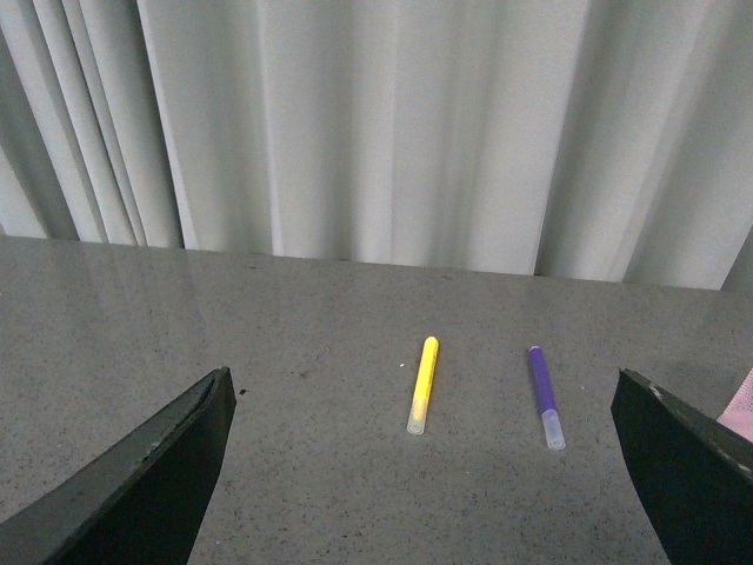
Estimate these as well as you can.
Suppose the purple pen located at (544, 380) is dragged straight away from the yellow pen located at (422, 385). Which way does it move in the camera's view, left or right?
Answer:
right
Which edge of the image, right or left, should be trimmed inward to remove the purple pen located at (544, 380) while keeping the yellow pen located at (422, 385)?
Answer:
right
